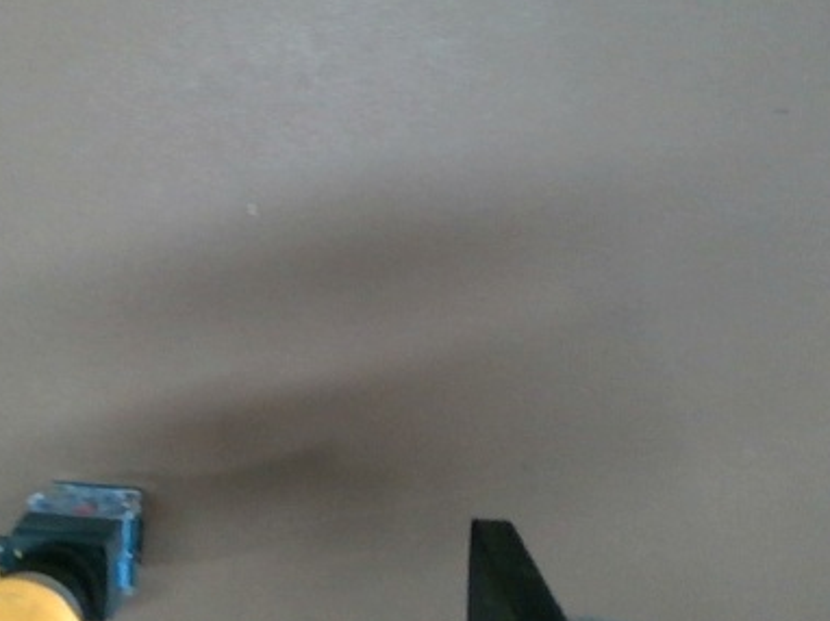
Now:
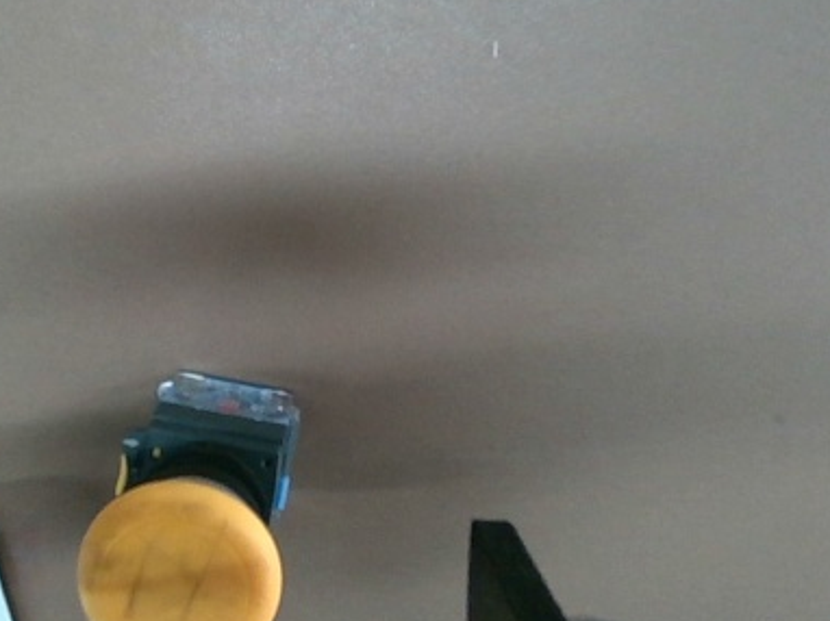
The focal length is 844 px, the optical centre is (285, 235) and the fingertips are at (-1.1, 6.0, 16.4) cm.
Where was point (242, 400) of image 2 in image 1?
[94, 502]
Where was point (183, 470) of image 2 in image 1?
[31, 567]
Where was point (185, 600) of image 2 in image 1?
out of view
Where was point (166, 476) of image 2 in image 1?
[19, 571]
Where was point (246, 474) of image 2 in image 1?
[78, 566]
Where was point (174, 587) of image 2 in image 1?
out of view
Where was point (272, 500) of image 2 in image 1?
[106, 581]
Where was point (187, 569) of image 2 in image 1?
out of view
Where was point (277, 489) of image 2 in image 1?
[111, 572]
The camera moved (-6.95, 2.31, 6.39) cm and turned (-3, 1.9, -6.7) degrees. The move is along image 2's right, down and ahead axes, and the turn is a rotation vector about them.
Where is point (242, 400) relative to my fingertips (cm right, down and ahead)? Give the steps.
Match in image 1: (94, 502)
Lens distortion: small
Corrected for the turn = (94, 502) rotated by (3, -1.9, 6.7) degrees = (40, 431)
Disparity in x = 40 - 242 = -202 px
Pixels from centre = 40 - 285 = -245 px
Depth = (focal length · move right - pixels from centre · move ahead) / disparity = (844 · (-6.95) - (-245) · 6.39) / (-202) = (-5865.8 - (-1565.55)) / (-202) = -4300.25 / (-202) = 21.3 cm
Right of the camera = (x - centre x) · depth / focal length = (242 - 285) · 21.3 / 844 = -1.1 cm
Down from the camera = (y - centre y) · depth / focal length = (400 - 235) · 21.3 / 844 = 4.2 cm
From the fingertips = (right, down, depth) - fingertips = (-1.1, 4.2, 21.3) - (-1.1, 6.0, 16.4) = (0.0, -1.8, 4.9) cm
Between the fingers? no
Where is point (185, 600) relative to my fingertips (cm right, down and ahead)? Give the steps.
Match in image 1: out of view, so can't triangulate
Depth ≈ 15.3 cm
Right of the camera = (x - centre x) · depth / focal length = (185 - 285) · 15.3 / 844 = -1.8 cm
Down from the camera = (y - centre y) · depth / focal length = (600 - 235) · 15.3 / 844 = 6.6 cm
From the fingertips = (right, down, depth) - fingertips = (-1.8, 6.6, 15.3) - (-1.1, 6.0, 16.4) = (-0.7, 0.6, -1.1) cm
Between the fingers? yes
